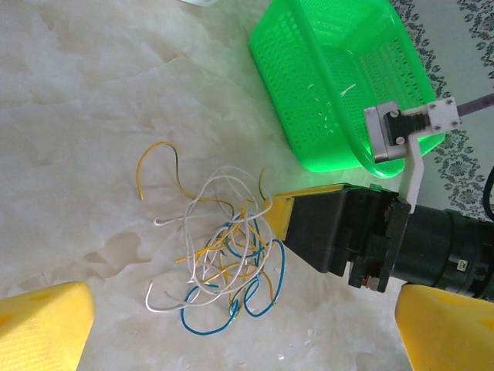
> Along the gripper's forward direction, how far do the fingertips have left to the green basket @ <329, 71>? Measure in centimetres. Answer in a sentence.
Along the gripper's pointing direction, the green basket @ <329, 71> lies ahead of the fingertips by 23.9 centimetres.
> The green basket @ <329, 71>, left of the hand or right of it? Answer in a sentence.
From the hand's current position, the green basket @ <329, 71> is to the right.
